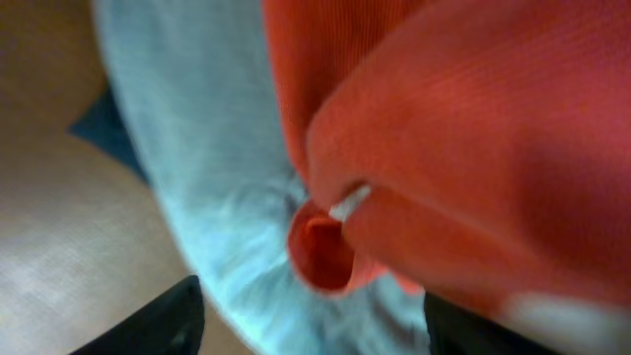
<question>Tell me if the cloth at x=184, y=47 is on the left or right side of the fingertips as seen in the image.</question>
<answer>left</answer>
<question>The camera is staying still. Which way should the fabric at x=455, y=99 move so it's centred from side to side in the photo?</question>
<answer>left</answer>
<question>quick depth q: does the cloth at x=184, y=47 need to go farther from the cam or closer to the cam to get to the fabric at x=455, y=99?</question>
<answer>closer</answer>
